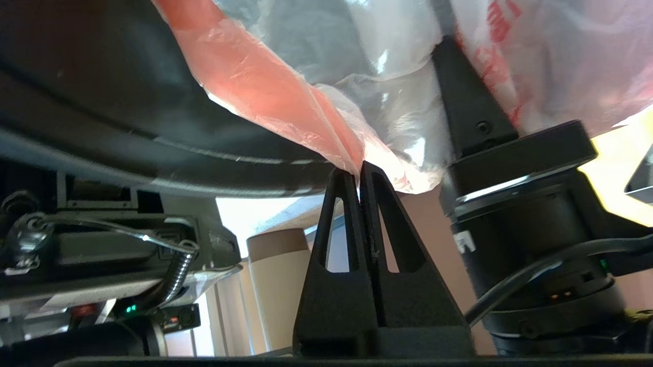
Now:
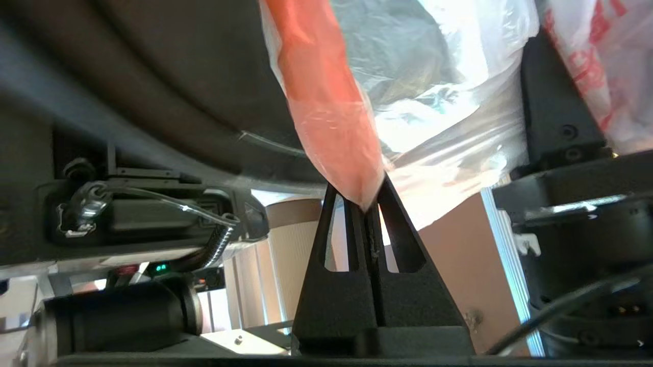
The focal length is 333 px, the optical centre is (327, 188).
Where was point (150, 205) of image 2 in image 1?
[102, 237]
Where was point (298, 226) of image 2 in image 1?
[281, 257]
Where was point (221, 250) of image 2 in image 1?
[180, 280]
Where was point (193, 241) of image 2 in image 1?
[151, 273]
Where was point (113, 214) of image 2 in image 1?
[59, 248]
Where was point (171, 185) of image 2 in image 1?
[128, 215]
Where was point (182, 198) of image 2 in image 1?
[140, 228]
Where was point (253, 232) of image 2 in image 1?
[219, 261]
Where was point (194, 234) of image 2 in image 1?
[152, 266]
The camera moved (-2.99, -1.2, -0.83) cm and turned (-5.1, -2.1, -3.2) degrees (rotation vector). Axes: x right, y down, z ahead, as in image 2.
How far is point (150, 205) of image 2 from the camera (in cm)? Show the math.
In image 1: (102, 237)
Lens distortion: small
With the camera's turn undone = (102, 237) rotated by (5.1, 2.1, 3.2) degrees = (119, 194)
Disparity in x = 119 - 150 = -31 px
Pixels from centre = 119 - 327 = -208 px
Depth = (focal length × move right - pixels from centre × move ahead) / disparity = (333 × (-2.99) - (-208) × (-0.83)) / (-31) = (-995.67 - 172.64) / (-31) = -1168.31 / (-31) = 37.7 cm
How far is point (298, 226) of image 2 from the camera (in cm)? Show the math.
In image 1: (281, 257)
Lens distortion: small
With the camera's turn undone = (281, 257) rotated by (5.1, 2.1, 3.2) degrees = (291, 224)
Disparity in x = 291 - 298 = -7 px, too small to triangulate
Depth ≈ 143.4 cm
